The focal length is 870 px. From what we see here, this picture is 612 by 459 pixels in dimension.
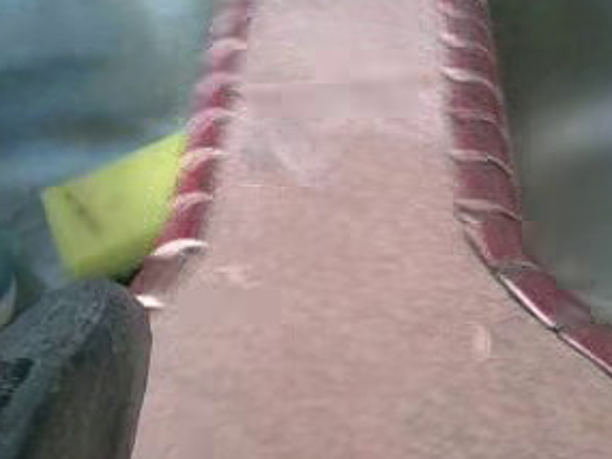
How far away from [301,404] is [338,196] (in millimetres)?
64

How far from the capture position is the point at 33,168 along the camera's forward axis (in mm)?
497

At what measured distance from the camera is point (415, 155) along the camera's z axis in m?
0.221

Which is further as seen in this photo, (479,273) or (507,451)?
(479,273)

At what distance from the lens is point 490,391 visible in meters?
0.160

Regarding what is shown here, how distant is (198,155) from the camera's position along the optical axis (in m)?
0.241

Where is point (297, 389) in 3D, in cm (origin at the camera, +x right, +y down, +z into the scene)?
(-0.1, 3.1, 16.9)

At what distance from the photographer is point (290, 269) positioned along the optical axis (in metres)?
0.196

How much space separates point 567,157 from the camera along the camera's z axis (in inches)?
17.63

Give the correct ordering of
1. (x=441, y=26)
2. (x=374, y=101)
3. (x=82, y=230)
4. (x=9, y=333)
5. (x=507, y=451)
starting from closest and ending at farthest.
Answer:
(x=9, y=333) → (x=507, y=451) → (x=374, y=101) → (x=441, y=26) → (x=82, y=230)

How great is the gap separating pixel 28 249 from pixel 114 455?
0.389 m

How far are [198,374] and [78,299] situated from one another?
0.282ft

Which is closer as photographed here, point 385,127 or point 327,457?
point 327,457

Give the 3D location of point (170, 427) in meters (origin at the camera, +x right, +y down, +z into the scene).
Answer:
(-0.026, 0.038, 0.167)

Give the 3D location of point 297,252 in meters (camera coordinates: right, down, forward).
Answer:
(-0.002, 0.005, 0.200)

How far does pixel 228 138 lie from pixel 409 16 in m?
0.077

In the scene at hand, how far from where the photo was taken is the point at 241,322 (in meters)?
0.185

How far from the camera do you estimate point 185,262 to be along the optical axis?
0.672 ft

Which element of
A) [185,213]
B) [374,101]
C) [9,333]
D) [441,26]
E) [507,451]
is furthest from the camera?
[441,26]

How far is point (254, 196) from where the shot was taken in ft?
0.719

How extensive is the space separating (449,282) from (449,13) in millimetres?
122

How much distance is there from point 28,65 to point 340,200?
12.10 inches

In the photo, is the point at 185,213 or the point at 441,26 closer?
the point at 185,213
